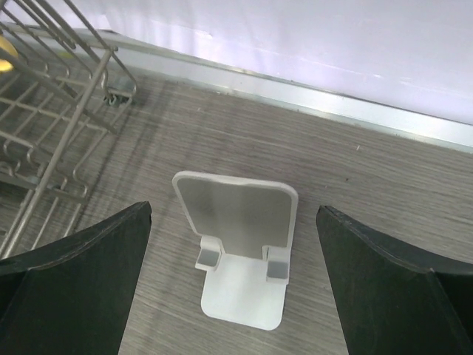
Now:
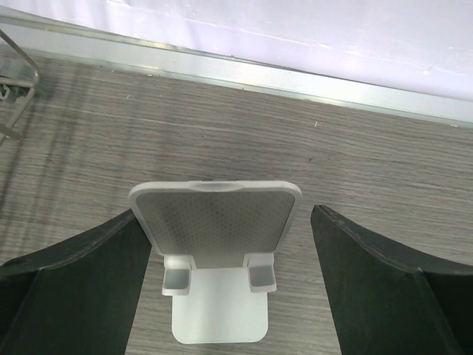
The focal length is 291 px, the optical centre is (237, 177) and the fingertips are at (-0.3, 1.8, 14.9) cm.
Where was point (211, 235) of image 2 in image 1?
[234, 224]
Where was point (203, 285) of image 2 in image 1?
[229, 268]
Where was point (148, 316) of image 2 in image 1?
[185, 288]
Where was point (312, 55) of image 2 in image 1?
[365, 83]
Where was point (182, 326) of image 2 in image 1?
[209, 301]
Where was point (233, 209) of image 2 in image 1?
[247, 201]
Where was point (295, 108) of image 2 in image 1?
[340, 131]
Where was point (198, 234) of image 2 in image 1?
[224, 221]
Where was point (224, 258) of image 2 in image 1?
[245, 247]
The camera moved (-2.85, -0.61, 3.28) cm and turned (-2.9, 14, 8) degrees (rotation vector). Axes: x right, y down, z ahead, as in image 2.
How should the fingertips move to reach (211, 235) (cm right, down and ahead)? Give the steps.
Match in image 1: (234, 224)
Lens distortion: small
With the camera's turn undone = (234, 224) rotated by (2.9, -14, -8) degrees = (168, 215)
Shift in x = 168 - 211 = -43 px
Pixels from centre = 168 - 237 = -69 px
Depth = (focal length × move right - pixels from centre × move ahead) / shift = (291 × (-2.85) - (-69) × 3.28) / (-43) = (-829.35 - (-226.32)) / (-43) = -603.03 / (-43) = 14.0 cm
Right of the camera = (x - centre x) × depth / focal length = (211 - 237) × 14.0 / 291 = -1.3 cm
Down from the camera = (y - centre y) × depth / focal length = (235 - 177) × 14.0 / 291 = 2.8 cm
Offset = (right, down, depth) - fingertips = (-1.3, 2.8, 14.0) - (-0.3, 1.8, 14.9) = (-1.0, 1.0, -0.9) cm
Is that point where the fingertips would close? yes
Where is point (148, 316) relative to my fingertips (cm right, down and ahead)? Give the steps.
Match in image 1: (185, 288)
Lens distortion: small
With the camera's turn undone = (185, 288) rotated by (2.9, -14, -8) degrees = (125, 290)
Shift in y = 290 - 316 = -26 px
Pixels from centre = 290 - 177 = 113 px
Depth = (focal length × move down - pixels from centre × move ahead) / shift = (291 × (-0.61) - 113 × 3.28) / (-26) = (-177.51 - 370.64) / (-26) = -548.15 / (-26) = 21.1 cm
Right of the camera ≈ -6.5 cm
Down from the camera ≈ 10.3 cm
Offset = (right, down, depth) - fingertips = (-6.5, 10.3, 21.1) - (-0.3, 1.8, 14.9) = (-6.2, 8.5, 6.2) cm
Is that point where the fingertips would close? no
